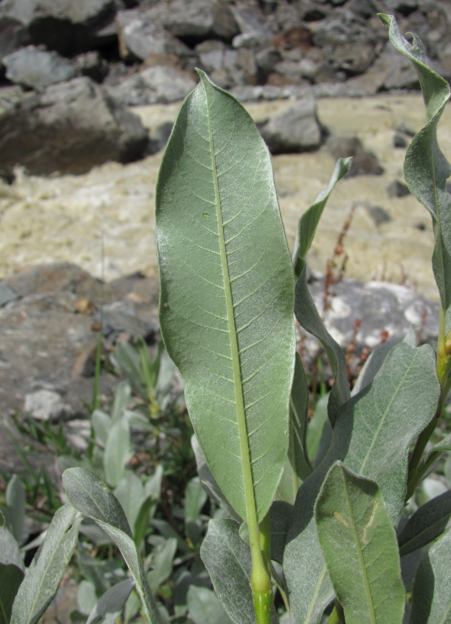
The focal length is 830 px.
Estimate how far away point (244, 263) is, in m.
0.14
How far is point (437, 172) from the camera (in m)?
0.14
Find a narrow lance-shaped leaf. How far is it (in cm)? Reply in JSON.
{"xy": [226, 303], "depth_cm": 13.9}
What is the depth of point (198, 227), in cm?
13.9
